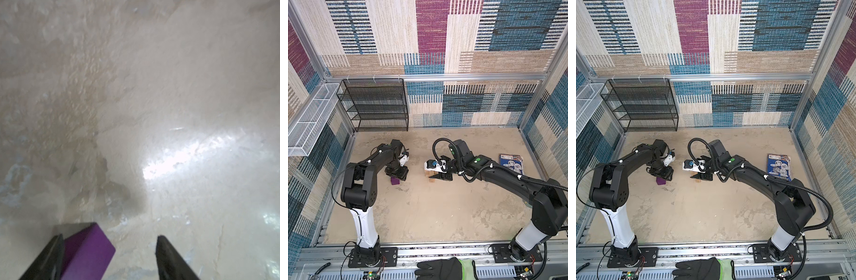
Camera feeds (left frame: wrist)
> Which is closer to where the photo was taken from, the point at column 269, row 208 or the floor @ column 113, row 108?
The floor @ column 113, row 108
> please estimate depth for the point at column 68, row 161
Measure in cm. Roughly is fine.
Approximately 9 cm
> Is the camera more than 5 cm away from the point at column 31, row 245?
Yes
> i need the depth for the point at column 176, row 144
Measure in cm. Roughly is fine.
Approximately 10 cm
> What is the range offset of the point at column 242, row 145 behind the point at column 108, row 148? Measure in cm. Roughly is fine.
Approximately 2 cm
